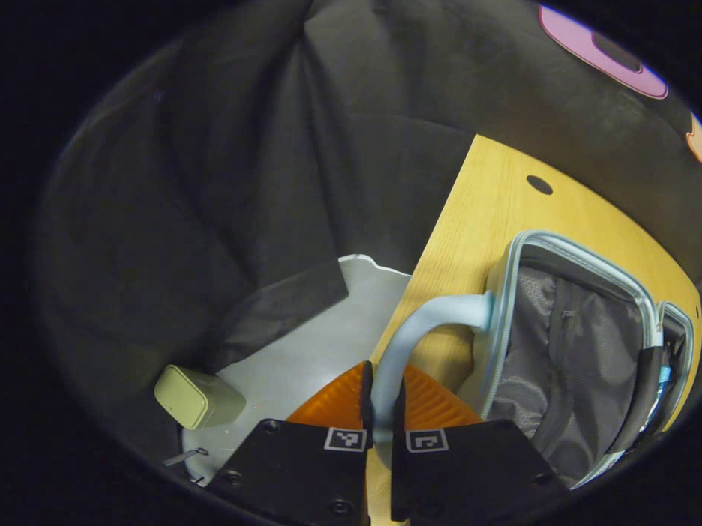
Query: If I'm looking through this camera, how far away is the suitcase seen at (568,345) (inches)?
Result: 4.9 inches
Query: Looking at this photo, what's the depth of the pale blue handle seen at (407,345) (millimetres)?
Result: 119 millimetres
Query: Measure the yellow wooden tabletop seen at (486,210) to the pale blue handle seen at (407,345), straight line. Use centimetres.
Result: 22.9 centimetres
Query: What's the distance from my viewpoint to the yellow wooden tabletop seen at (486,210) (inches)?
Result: 10.0 inches
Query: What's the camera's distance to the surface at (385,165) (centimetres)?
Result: 54.1 centimetres
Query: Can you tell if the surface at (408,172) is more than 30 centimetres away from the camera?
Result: Yes
